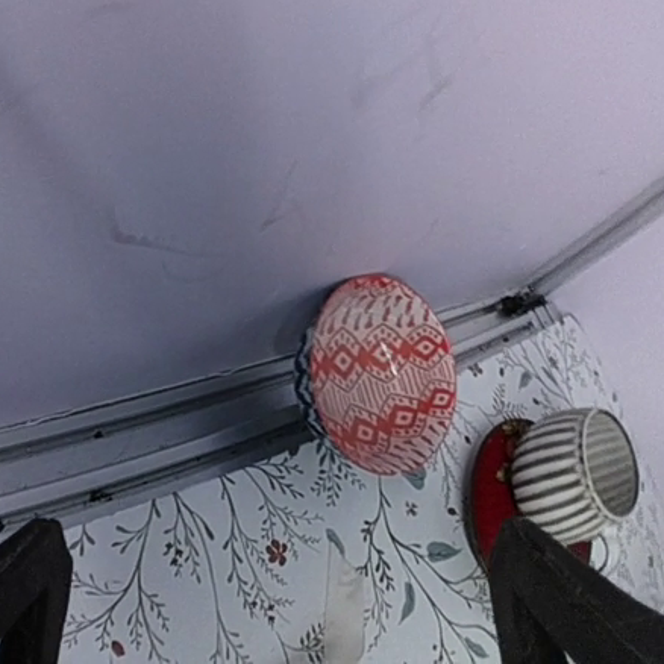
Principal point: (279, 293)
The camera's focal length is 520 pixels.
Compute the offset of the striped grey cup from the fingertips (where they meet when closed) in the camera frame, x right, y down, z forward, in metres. [0.196, 0.060, 0.198]
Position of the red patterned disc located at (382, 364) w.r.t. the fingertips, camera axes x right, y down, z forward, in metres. [0.070, -0.004, 0.249]
